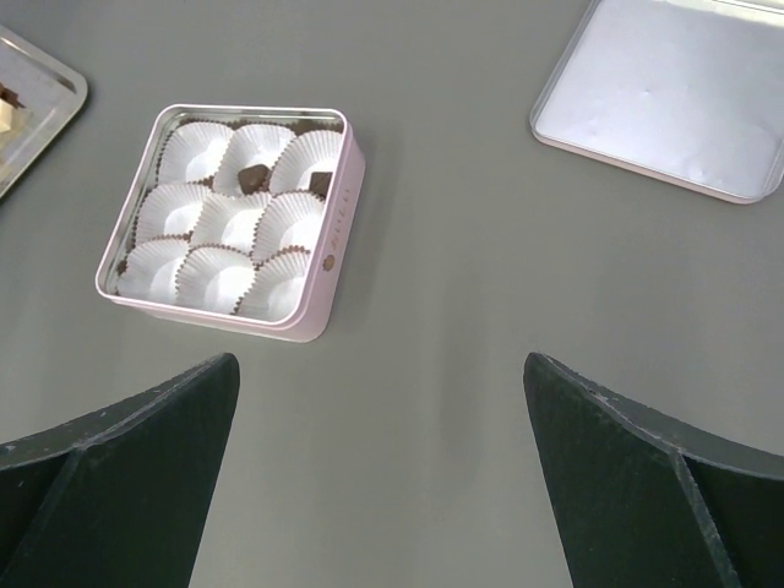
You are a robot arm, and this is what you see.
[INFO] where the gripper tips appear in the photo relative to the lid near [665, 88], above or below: below
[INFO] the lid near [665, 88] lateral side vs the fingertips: right
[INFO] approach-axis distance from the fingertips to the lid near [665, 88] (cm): 29
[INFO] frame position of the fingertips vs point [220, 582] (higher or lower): higher
